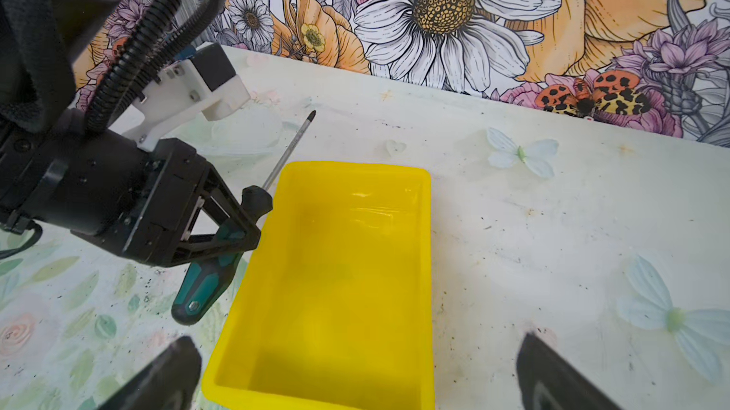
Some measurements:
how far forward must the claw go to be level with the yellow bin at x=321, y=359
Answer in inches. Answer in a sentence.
The approach-axis offset between the TCP and the yellow bin at x=321, y=359 is 5.8 in.
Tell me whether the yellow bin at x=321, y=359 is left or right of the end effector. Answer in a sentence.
Relative to the end effector, the yellow bin at x=321, y=359 falls on the left.
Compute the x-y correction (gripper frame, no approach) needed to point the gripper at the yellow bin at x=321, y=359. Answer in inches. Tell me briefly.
The gripper should go 1.3 in left and 8.7 in down.
